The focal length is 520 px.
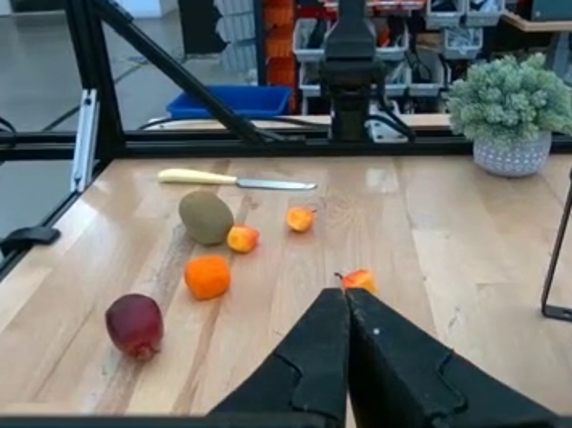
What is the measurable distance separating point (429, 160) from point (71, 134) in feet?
1.842

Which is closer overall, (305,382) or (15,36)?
(305,382)

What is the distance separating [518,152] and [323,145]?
10.34 inches

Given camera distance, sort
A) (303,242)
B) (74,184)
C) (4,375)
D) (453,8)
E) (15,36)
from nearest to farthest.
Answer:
1. (4,375)
2. (303,242)
3. (74,184)
4. (453,8)
5. (15,36)

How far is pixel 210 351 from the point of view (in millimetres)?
421

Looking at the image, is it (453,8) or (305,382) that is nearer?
(305,382)

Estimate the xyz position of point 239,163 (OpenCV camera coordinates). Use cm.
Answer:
(-6.7, -7.3, 75.7)

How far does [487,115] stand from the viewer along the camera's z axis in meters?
0.617

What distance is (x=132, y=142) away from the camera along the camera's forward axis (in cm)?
80.5

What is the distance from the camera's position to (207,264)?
48.3cm

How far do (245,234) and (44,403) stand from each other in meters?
0.241

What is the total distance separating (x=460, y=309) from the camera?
0.453m

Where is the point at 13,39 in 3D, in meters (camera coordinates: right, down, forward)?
(-2.717, -1.745, 5.197)

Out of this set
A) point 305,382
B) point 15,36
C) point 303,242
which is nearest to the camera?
point 305,382

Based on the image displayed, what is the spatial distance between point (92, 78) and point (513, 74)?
55.3 centimetres

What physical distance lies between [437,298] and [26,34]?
19.192ft

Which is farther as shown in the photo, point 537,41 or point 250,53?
point 250,53

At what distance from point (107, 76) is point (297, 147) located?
289 mm

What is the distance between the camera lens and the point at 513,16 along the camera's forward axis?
6.977 ft

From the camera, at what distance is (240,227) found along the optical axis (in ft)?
1.794

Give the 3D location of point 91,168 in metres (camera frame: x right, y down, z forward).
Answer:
(-0.270, -0.064, 0.723)

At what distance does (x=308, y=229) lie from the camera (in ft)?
1.914

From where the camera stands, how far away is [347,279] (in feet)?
1.535
